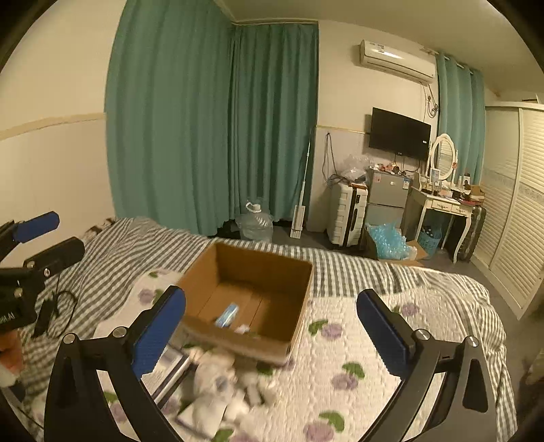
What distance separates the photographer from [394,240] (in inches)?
55.89

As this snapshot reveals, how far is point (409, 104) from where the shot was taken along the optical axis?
1568mm

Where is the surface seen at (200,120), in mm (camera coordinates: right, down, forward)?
(-566, -867, 1453)

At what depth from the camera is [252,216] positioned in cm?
169.4

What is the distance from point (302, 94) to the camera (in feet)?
5.97

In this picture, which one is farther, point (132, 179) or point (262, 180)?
point (262, 180)

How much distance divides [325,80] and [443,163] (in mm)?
1573

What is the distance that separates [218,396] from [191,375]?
0.09m

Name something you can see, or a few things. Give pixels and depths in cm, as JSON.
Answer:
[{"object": "bed", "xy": [357, 340], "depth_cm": 34.9}]

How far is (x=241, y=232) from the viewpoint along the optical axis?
69.15 inches

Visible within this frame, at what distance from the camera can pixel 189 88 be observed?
46.75 inches

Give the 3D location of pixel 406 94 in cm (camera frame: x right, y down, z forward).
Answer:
(143.3, -142.5, 153.0)

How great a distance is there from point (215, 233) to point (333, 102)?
5.874ft

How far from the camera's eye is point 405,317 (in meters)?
0.36

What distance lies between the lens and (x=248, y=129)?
6.709ft

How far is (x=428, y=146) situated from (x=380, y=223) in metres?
1.07

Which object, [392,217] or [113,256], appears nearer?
[113,256]

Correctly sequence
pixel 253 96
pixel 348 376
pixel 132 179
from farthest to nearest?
pixel 253 96 > pixel 132 179 > pixel 348 376
